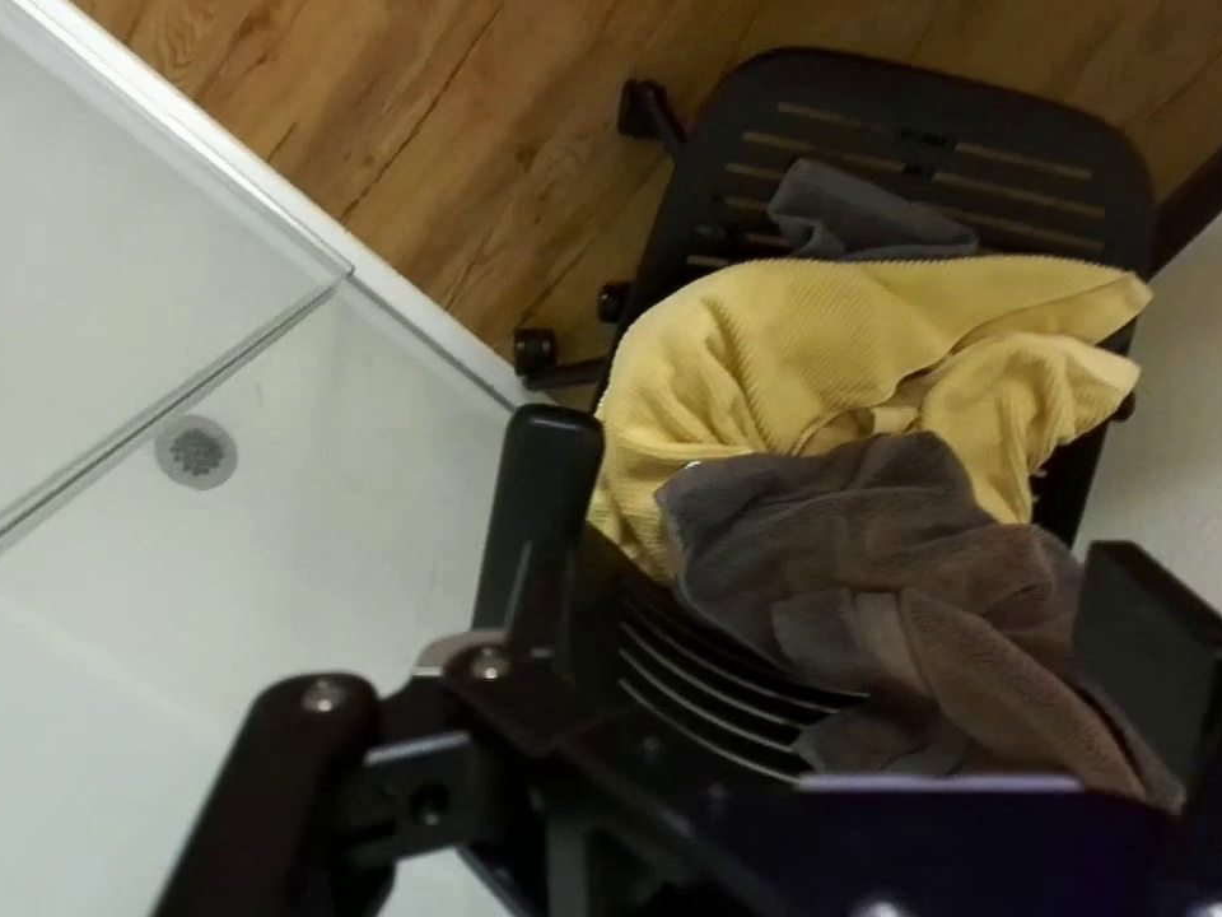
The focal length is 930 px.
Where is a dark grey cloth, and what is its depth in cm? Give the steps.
Pixel: (861, 217)
Endpoints: (774, 195), (935, 259)
Apparent size = sqrt((935 - 774)^2 + (259 - 195)^2) = 173 px
Physical size: about 14.4 cm
Depth = focal length * physical size / apparent size = 930 * 14.4 / 173 = 77.4 cm
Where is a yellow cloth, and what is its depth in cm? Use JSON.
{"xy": [784, 344], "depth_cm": 75.1}
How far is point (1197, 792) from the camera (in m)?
0.087
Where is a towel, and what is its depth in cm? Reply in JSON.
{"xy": [899, 575], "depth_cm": 64.3}
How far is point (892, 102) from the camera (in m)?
0.756
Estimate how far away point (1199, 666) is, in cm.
12.7
